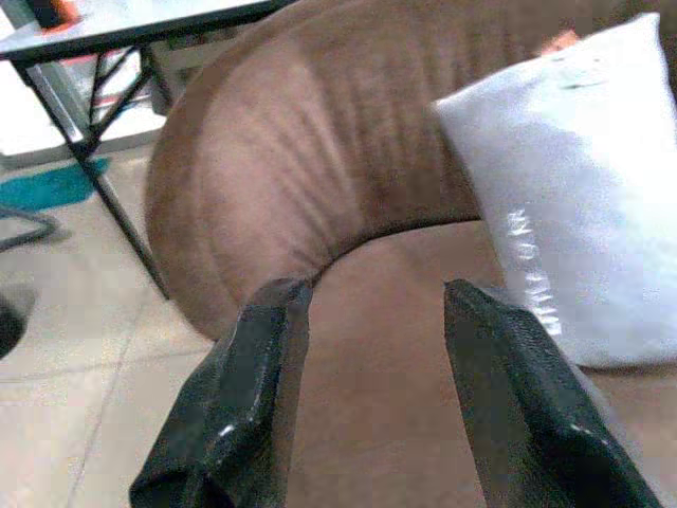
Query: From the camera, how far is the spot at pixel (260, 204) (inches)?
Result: ~22 inches
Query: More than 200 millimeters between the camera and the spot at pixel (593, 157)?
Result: yes
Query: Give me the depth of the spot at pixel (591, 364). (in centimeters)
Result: ~47 centimeters
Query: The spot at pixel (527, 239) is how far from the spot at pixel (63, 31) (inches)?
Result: ~35 inches
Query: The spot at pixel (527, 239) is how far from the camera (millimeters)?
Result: ~500 millimeters
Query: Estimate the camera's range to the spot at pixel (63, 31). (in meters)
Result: ~0.79 meters
